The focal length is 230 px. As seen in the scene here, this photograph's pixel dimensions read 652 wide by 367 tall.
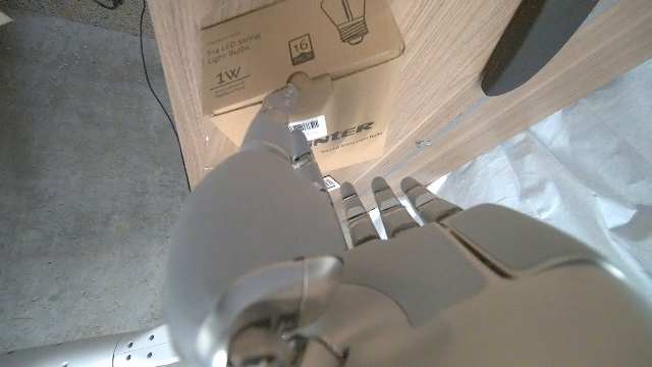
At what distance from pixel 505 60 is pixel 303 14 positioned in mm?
262

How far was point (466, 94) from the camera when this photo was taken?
365 millimetres

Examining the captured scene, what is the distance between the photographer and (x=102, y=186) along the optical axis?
0.736m

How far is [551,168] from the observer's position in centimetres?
51.7

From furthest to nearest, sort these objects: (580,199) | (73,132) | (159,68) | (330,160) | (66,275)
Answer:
(159,68) → (73,132) → (66,275) → (580,199) → (330,160)

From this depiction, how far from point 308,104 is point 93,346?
517mm

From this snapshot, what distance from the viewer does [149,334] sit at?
38.8cm

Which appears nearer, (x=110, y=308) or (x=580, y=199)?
(x=580, y=199)

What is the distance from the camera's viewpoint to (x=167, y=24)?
0.185 meters

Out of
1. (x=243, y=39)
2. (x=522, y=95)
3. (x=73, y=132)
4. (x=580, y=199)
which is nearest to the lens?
(x=243, y=39)

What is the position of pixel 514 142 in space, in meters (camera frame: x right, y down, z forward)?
(0.487, -0.125, 0.584)

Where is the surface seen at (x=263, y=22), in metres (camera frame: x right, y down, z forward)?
(-0.051, -0.126, 0.180)

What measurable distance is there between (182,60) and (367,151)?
206 mm

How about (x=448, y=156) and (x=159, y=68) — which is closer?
(x=448, y=156)

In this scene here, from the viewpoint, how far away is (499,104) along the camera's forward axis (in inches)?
16.48

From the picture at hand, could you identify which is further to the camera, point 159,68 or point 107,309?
point 159,68

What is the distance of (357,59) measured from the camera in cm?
15.4

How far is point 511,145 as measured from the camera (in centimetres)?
59.1

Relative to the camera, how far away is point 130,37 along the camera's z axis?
3.090 ft

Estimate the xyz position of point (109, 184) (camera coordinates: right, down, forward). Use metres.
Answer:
(-0.721, -0.033, 0.746)

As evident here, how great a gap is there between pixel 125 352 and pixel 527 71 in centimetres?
71.8

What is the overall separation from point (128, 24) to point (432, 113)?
123.4 centimetres

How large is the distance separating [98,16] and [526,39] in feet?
4.461
